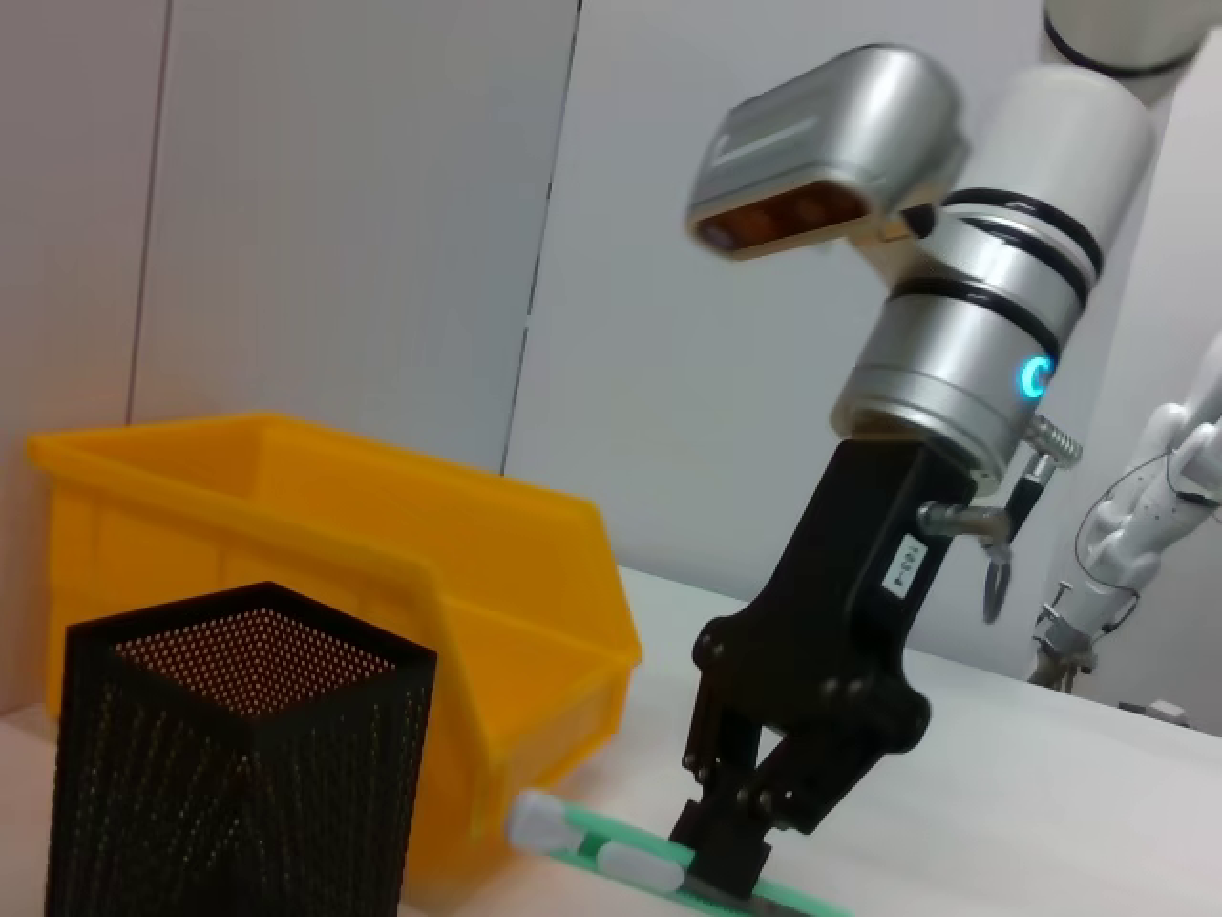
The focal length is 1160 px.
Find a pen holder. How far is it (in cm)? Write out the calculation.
Location: (239, 784)
Edge pixels: (58, 742), (418, 768)
Size in the image = sqrt((418 - 58)^2 + (768 - 742)^2) = 361 px
Actual size ≈ 9.6 cm
Distance from the camera = focal length * actual size / size in the image = 1160 * 9.6 / 361 = 30.8 cm
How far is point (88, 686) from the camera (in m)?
0.307
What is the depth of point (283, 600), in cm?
36.6
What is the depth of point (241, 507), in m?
0.418
